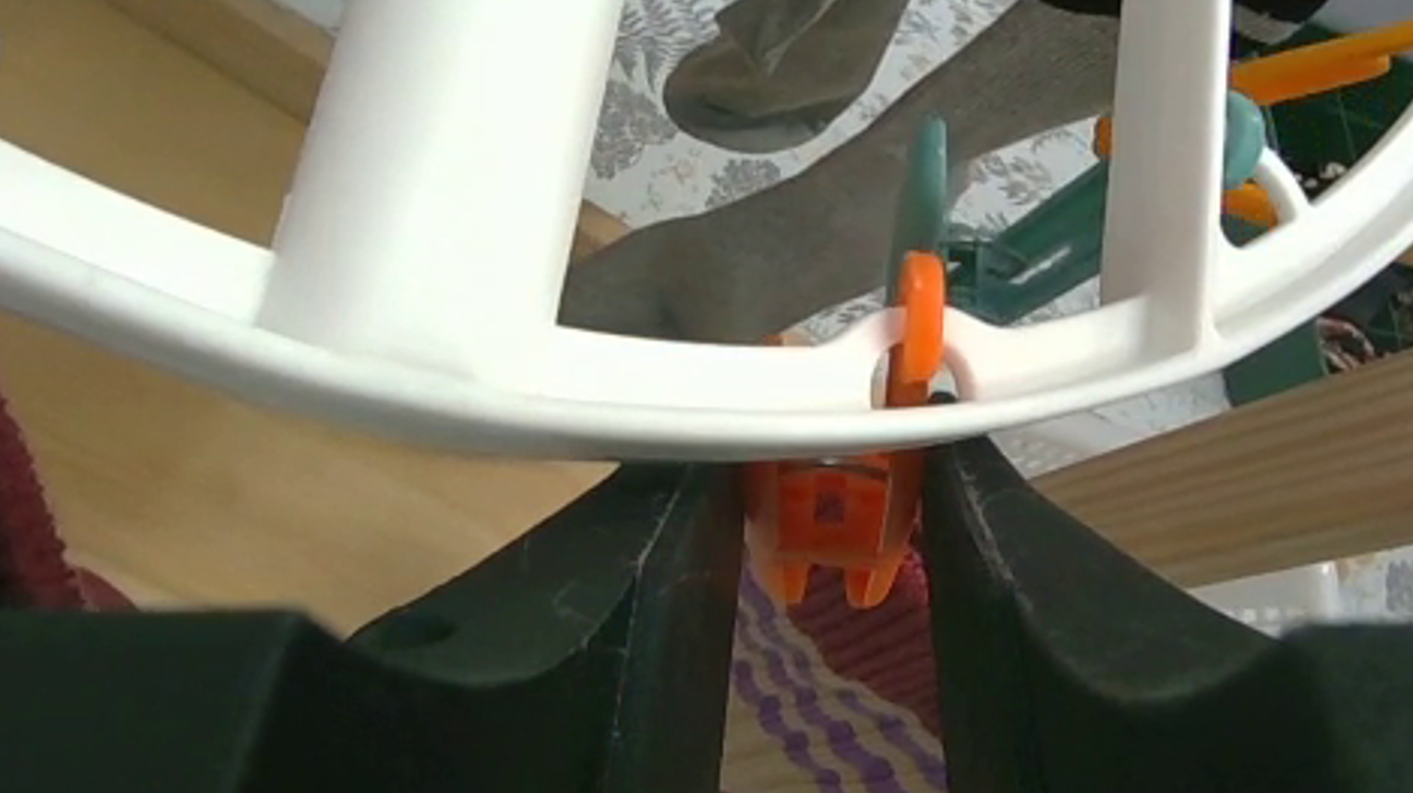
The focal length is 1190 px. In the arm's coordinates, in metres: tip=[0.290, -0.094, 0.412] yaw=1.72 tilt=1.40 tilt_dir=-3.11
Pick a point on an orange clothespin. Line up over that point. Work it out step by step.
Orange clothespin: pixel (839, 511)
Where the gripper would land: (824, 416)
Gap right in the image ≈ -0.003 m
Gap up in the image ≈ -0.015 m
Image right, in the arm's axes = (cos(yaw), sin(yaw)) = (cos(1.72), sin(1.72)) = (-0.149, 0.989)
Image up, in the arm's axes = (-sin(yaw), cos(yaw)) = (-0.989, -0.149)
Move = gap right × image right + gap up × image up = -0.003 × (-0.149, 0.989) + (-0.015) × (-0.989, -0.149) = (0.015, -0.001) m
Target = tip + move = (0.290, -0.094) + (0.015, -0.001) = (0.305, -0.095) m
Distance to move = √(0.015² + (-0.001)²) = 0.015 m
Lined up to begin with (within 0.02 m)? 0.015 < 0.02, so yes
